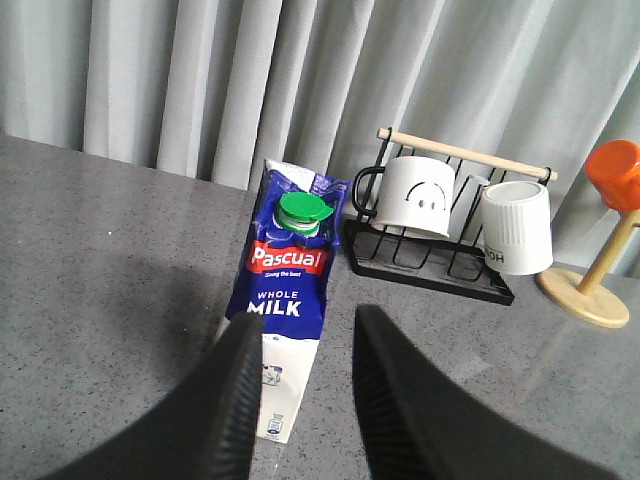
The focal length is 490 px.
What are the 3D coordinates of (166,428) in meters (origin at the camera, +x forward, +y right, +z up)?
(0.068, -0.021, -0.029)

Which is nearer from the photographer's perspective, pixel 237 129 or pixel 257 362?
pixel 257 362

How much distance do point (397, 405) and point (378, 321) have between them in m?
0.03

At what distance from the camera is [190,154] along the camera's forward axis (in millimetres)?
746

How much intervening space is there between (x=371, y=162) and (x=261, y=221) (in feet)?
1.59

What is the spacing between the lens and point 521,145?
30.62 inches

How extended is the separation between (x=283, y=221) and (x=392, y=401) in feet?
0.79

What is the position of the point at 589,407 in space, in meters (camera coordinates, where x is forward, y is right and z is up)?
(0.534, 0.291, -0.205)

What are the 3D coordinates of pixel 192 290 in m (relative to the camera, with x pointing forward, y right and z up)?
(0.520, -0.136, -0.077)

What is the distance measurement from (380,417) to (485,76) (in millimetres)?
695

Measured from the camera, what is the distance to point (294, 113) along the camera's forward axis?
0.74 m

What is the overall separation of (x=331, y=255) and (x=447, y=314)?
0.35 meters

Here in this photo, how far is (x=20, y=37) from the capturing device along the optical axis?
25.29 inches

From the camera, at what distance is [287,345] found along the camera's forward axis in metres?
0.34

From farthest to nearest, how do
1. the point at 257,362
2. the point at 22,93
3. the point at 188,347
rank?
the point at 22,93 > the point at 188,347 > the point at 257,362

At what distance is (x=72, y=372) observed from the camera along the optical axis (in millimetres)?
390

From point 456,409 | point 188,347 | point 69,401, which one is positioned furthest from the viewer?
point 188,347

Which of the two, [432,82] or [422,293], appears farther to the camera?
[432,82]

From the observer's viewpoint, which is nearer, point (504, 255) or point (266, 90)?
point (504, 255)

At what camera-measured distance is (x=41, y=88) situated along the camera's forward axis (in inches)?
27.20

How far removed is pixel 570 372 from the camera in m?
0.58

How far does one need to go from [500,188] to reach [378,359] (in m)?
0.59

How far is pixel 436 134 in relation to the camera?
758 mm
